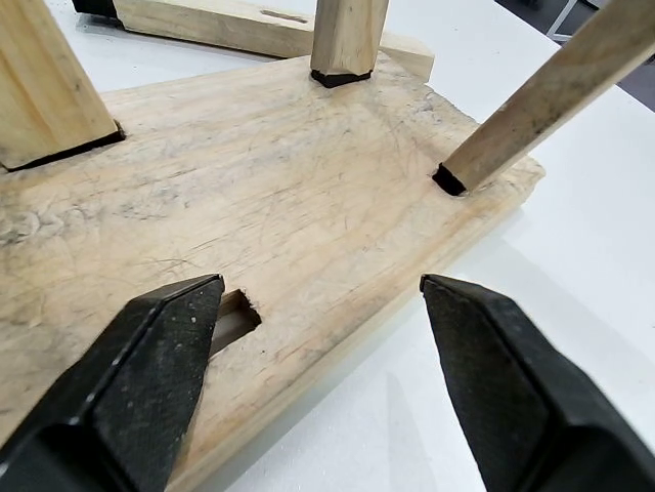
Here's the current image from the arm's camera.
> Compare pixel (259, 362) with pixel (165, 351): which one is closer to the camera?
Of pixel (259, 362) and pixel (165, 351), the camera is closer to pixel (165, 351).
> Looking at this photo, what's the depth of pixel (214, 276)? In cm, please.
From the lens, pixel (214, 276) is about 9.0 centimetres away.
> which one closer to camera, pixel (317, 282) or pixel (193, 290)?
Comparing how far pixel (317, 282) and pixel (193, 290) are from the camera, the nearer is pixel (193, 290).
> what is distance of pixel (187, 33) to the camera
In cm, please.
The range from the camera to pixel (187, 33) is 23.5 centimetres.
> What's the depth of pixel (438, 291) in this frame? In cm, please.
Pixel (438, 291) lies at roughly 8.7 centimetres from the camera.
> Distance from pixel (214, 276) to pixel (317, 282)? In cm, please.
The straight-line distance between pixel (317, 282) and pixel (214, 276) is 3.5 centimetres.
